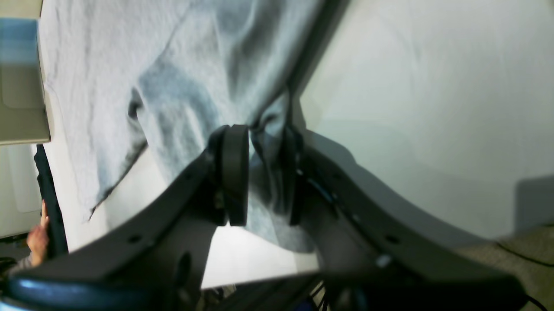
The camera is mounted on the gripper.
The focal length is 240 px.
Input: Distance of pixel (477,64) relative to pixel (491,153) (mm)? No need to be exact.
Output: 25
Input: At what distance from the camera does pixel (479,179) appear (mm)? No need to be exact.
Output: 67
Input: How far away from the viewer does pixel (491,153) sit (mm)? No need to be exact.
Output: 65
Input: For the log: distance between pixel (479,179) and pixel (443,229) (mm)? No need to be exact.
Output: 19
Input: I'd like the distance from the camera to pixel (482,64). Measure in mm. No need to be exact.
Output: 63
Input: What is the true 3D distance from pixel (477,235) to pixel (482,64) (mm)? No need to be exact.
Output: 49
Input: Can you tell how far pixel (446,157) is from the camera (mm)? No need to be exact.
Output: 71
